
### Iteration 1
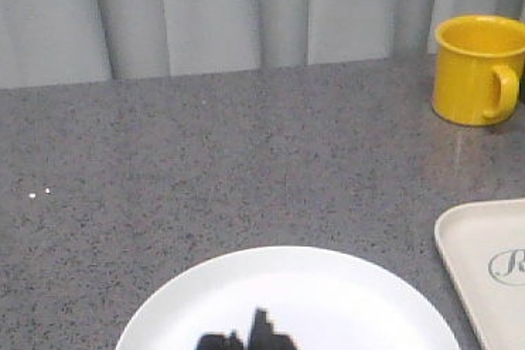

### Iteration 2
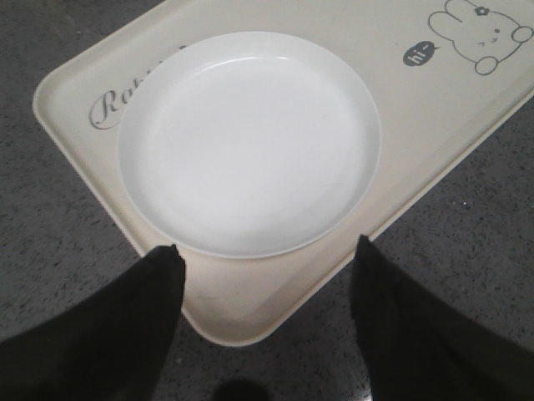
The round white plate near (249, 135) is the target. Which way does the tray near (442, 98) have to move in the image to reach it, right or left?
left
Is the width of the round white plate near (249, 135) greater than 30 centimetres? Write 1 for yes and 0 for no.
0
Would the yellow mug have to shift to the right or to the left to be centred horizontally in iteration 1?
left
